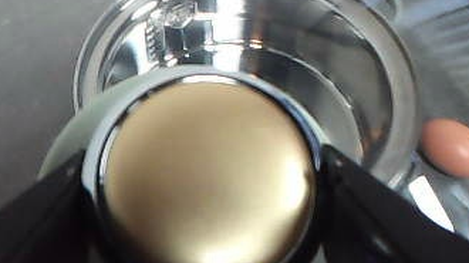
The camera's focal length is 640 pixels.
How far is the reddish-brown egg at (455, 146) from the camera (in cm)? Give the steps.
Physical size ≈ 4.0 cm
Opposite edges: (444, 170), (466, 127)
Size in the image = √((466 − 444)² + (170 − 127)²) = 48 px
Depth = focal length × physical size / size in the image = 640 × 4.0 / 48 = 53.3 cm
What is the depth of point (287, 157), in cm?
10.7
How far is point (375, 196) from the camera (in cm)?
10.5
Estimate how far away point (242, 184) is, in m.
0.104
